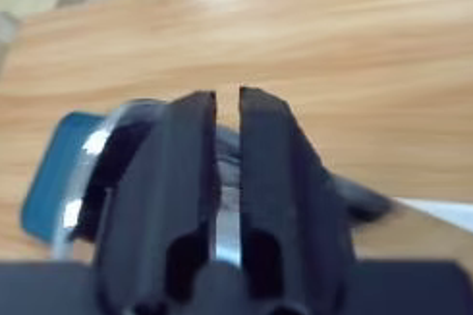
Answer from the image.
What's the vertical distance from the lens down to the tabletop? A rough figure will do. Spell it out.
Sixteen inches
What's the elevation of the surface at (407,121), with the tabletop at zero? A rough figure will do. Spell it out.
Zero inches
